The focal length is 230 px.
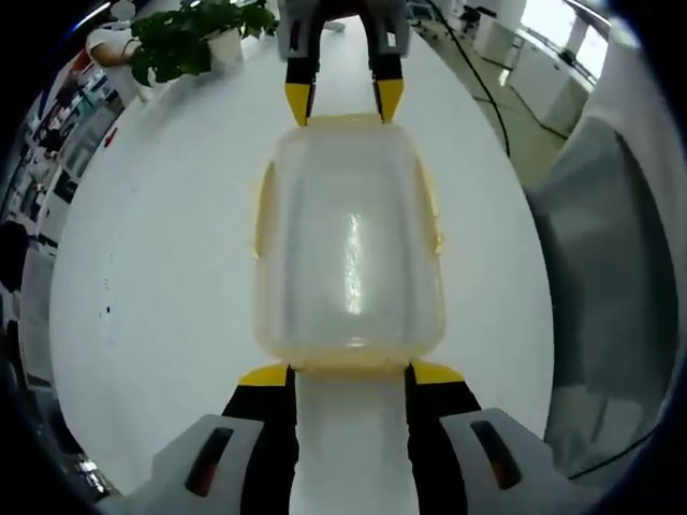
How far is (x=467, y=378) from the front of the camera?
16.7 cm

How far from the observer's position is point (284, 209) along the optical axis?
21.4 centimetres

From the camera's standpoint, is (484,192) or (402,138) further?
(402,138)

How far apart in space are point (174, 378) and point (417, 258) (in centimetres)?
28.4

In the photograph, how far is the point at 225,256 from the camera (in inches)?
8.15

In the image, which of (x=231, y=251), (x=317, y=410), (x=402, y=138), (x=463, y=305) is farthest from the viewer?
(x=402, y=138)

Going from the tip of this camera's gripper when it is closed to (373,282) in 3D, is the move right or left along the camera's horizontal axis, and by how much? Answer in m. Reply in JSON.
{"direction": "right", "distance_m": 0.022}

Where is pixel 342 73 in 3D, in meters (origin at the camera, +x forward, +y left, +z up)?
(0.307, 0.011, 0.331)

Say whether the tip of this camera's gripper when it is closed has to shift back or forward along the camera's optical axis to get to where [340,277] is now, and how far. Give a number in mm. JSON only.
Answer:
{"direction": "forward", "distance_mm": 66}

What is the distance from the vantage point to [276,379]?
3.41 inches

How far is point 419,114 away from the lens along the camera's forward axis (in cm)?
26.5

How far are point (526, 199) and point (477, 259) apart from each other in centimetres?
13.4

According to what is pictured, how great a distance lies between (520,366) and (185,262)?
375 millimetres

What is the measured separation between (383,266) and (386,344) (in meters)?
0.065

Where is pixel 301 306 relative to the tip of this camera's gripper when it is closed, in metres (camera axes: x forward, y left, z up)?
(0.059, 0.037, 0.011)

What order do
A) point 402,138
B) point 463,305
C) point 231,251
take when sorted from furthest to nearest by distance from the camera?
point 402,138 → point 231,251 → point 463,305

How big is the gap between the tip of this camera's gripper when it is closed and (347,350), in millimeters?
49

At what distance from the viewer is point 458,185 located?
8.92 inches

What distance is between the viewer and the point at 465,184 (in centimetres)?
22.7

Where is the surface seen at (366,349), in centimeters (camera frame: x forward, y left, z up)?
(16.9, -1.3, -7.1)

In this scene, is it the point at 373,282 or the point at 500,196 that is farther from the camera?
the point at 500,196

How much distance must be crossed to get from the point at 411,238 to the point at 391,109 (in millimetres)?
115

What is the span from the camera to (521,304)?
18.4cm

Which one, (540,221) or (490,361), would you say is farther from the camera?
(540,221)

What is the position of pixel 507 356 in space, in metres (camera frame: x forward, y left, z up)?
(0.169, -0.155, -0.096)

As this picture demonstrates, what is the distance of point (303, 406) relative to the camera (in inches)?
6.47

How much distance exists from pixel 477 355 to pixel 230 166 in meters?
0.345
